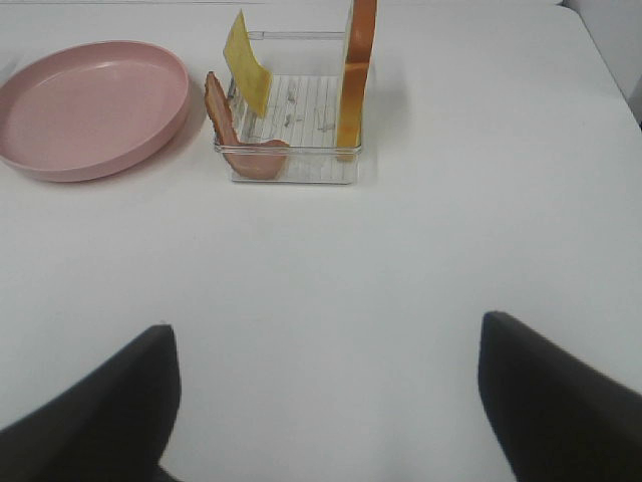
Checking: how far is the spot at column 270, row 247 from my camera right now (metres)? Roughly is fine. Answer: 0.42 metres
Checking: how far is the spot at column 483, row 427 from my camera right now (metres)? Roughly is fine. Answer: 0.33 metres
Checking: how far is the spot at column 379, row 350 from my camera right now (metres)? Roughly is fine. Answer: 0.36 metres
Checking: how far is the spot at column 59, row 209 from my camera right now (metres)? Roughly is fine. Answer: 0.46 metres
